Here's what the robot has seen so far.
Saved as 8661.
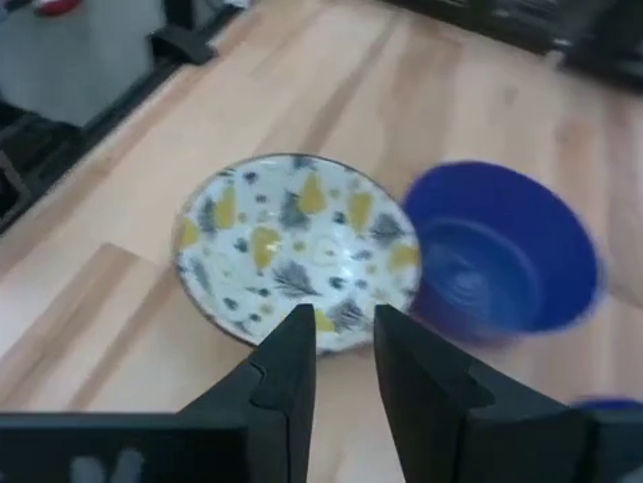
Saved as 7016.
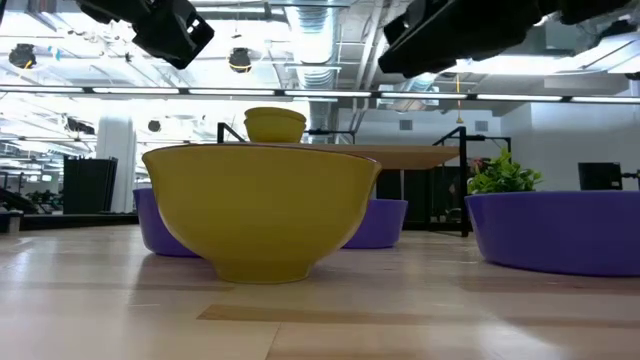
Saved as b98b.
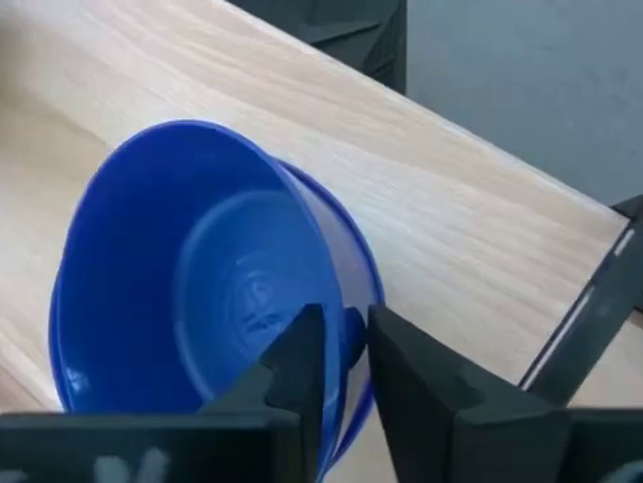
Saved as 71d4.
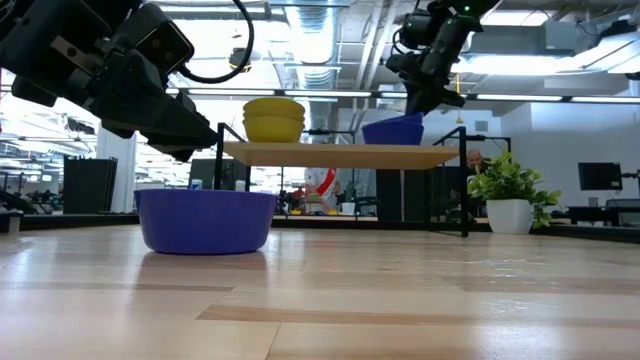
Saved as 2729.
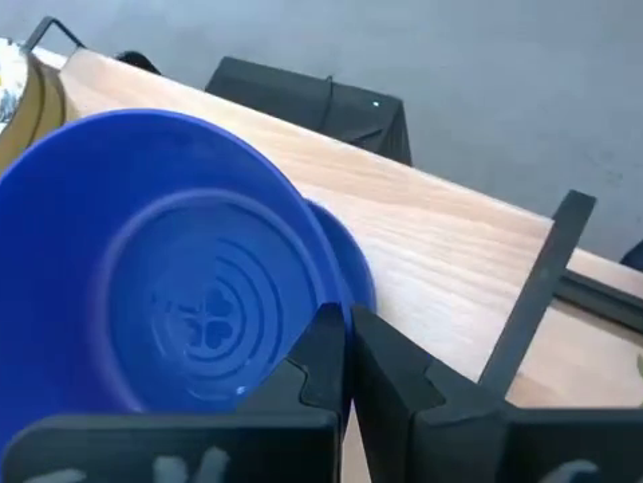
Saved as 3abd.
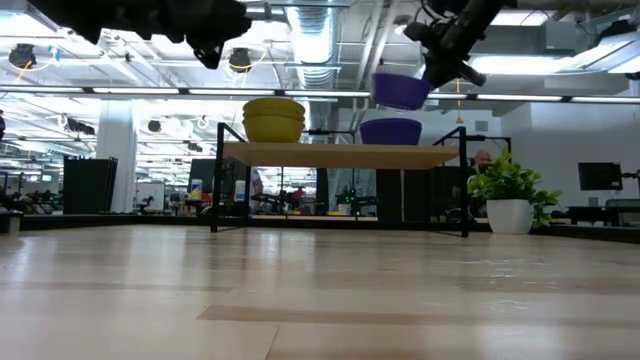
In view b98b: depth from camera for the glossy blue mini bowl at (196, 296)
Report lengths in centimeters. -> 15.2 centimeters
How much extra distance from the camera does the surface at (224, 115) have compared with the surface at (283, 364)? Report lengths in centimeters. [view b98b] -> 12.6 centimeters
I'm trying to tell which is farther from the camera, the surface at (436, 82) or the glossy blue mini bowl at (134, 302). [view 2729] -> The surface at (436, 82)
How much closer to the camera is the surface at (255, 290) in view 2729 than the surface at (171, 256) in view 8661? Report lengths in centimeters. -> 11.9 centimeters
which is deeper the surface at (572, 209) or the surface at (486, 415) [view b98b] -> The surface at (572, 209)
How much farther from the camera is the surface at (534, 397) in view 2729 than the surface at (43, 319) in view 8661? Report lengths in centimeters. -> 9.9 centimeters
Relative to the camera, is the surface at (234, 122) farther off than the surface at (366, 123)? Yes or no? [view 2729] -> No
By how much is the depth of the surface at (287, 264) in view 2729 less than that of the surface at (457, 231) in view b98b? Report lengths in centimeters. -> 3.3 centimeters
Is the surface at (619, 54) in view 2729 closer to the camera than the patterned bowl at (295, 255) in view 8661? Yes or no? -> No
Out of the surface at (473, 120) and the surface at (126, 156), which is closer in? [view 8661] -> The surface at (126, 156)
